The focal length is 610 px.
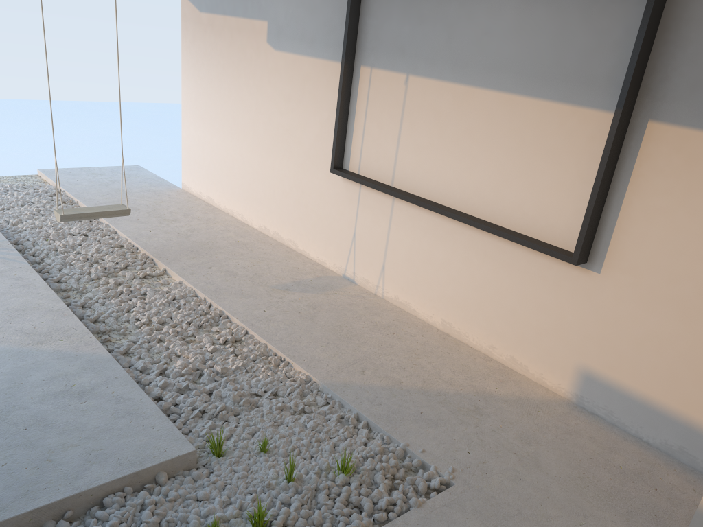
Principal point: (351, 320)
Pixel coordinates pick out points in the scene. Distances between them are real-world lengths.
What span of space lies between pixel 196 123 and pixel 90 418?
3940mm

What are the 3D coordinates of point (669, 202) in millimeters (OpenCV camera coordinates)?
(1423, -532, 2717)

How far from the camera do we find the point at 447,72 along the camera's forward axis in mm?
3451

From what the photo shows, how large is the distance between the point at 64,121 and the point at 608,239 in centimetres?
1238

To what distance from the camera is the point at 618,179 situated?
2.86m

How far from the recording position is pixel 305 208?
15.6ft

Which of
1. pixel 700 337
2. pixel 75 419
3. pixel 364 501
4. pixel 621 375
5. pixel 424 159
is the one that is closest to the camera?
pixel 364 501

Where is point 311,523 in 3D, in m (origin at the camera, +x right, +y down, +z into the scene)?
(-0.15, 0.77, 2.29)

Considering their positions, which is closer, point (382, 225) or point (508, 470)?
point (508, 470)

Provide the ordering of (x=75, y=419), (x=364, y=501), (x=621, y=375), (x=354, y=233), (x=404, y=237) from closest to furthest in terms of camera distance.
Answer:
(x=364, y=501), (x=75, y=419), (x=621, y=375), (x=404, y=237), (x=354, y=233)

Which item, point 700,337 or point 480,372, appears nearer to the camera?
point 700,337

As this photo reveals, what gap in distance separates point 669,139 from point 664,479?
1526 millimetres

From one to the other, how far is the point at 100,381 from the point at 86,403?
0.19 m

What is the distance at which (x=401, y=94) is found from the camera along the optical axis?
3.74 metres

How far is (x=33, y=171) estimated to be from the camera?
8.76 m

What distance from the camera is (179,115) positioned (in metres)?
14.8

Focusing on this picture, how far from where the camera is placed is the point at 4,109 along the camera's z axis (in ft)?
42.1

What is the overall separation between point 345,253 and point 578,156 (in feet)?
6.33

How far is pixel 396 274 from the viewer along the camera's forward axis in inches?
162

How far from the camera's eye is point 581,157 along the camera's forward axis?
296 centimetres

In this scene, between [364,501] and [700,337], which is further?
[700,337]

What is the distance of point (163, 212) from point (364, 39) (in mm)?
2521

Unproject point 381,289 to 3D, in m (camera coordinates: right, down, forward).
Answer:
(0.21, -0.22, 4.27)
